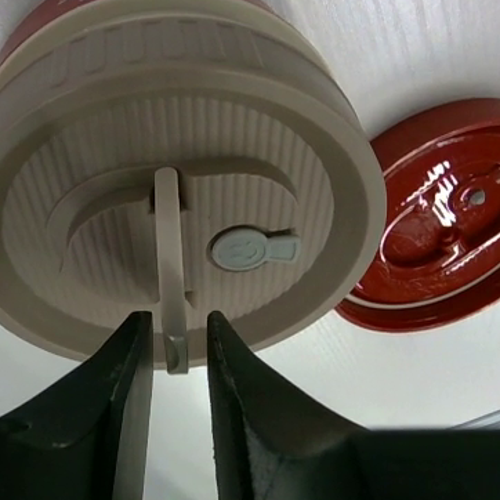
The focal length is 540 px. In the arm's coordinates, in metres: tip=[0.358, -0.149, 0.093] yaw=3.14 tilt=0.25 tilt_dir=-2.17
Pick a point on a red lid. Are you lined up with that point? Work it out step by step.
Red lid: at (489, 183)
Spot straight below the gripper: (176, 322)
Offset right in the picture ≈ 0.146 m
Offset up in the picture ≈ -0.013 m, ignoring height (the point only appears above the landing spot because of the viewpoint)
Picture right, in the arm's axes = (cos(yaw), sin(yaw)) = (cos(3.14), sin(3.14)) = (-1.000, 0.002)
Picture up, in the arm's axes = (-sin(yaw), cos(yaw)) = (-0.002, -1.000)
Move = offset right × picture right + offset up × picture up = 0.146 × (-1.000, 0.002) + (-0.013) × (-0.002, -1.000) = (-0.146, 0.013) m
Target = tip + move = (0.358, -0.149) + (-0.146, 0.013) = (0.212, -0.136) m
Distance to move = √((-0.146)² + 0.013²) = 0.147 m
Lined up (within 0.02 m)? 0.147 ≥ 0.02, so no
